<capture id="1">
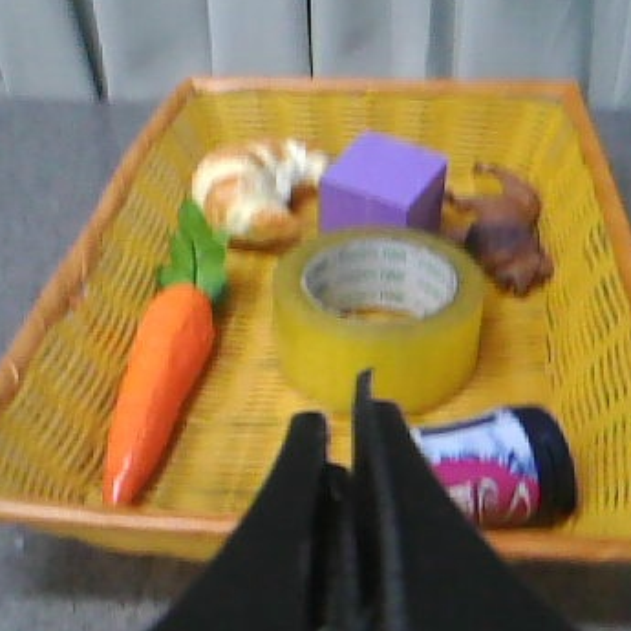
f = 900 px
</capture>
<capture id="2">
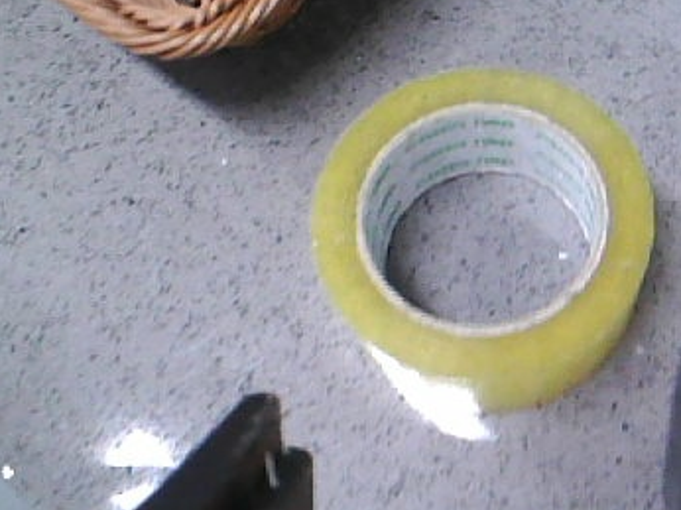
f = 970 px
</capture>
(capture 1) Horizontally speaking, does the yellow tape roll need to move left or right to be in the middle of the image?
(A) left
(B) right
A
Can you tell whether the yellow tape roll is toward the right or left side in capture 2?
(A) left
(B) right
B
